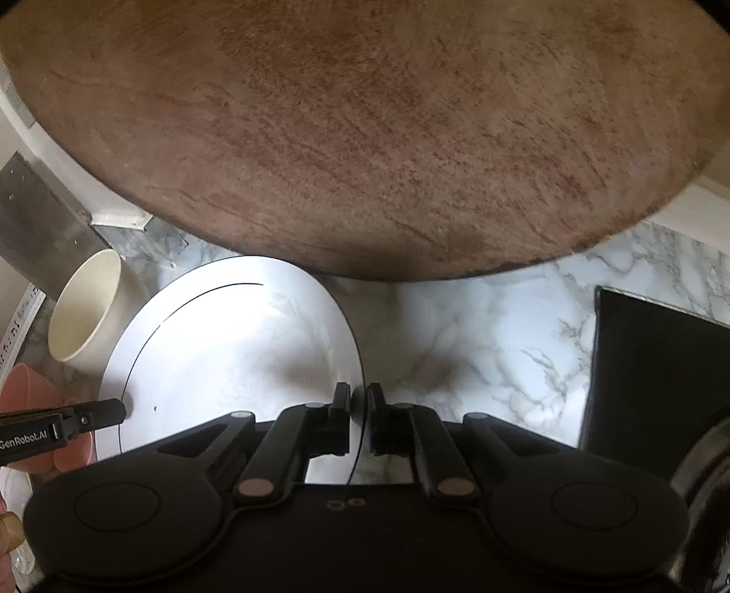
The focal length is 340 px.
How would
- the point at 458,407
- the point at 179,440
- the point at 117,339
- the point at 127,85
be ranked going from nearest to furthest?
the point at 179,440
the point at 127,85
the point at 458,407
the point at 117,339

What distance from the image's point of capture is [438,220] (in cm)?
16.1

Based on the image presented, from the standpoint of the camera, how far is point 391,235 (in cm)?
18.3

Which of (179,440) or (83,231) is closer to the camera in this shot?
(179,440)

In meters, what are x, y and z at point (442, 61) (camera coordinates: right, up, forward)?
(0.027, 0.080, 0.086)

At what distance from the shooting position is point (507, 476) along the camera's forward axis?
57mm

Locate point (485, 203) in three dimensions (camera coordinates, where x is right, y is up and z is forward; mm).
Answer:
(58, 49, 142)

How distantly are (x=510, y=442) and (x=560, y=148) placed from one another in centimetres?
10.5

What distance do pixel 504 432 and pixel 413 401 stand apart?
0.114m

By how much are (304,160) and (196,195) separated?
0.087 metres

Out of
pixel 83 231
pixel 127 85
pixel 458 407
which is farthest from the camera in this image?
pixel 83 231

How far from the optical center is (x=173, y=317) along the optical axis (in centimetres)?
21.2

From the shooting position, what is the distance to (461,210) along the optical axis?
151mm

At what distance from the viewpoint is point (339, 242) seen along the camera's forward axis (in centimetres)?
20.2

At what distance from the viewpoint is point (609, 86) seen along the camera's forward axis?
0.069 metres

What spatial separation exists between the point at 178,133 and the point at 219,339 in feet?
0.428

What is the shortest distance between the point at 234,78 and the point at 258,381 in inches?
6.36

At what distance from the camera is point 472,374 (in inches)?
7.47

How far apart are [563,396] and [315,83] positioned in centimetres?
20.2

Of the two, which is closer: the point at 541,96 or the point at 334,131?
the point at 541,96

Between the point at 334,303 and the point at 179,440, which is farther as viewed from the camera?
the point at 334,303

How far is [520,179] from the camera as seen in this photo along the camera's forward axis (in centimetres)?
12.2

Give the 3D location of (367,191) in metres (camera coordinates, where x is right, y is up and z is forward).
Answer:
(0.004, 0.057, 0.156)
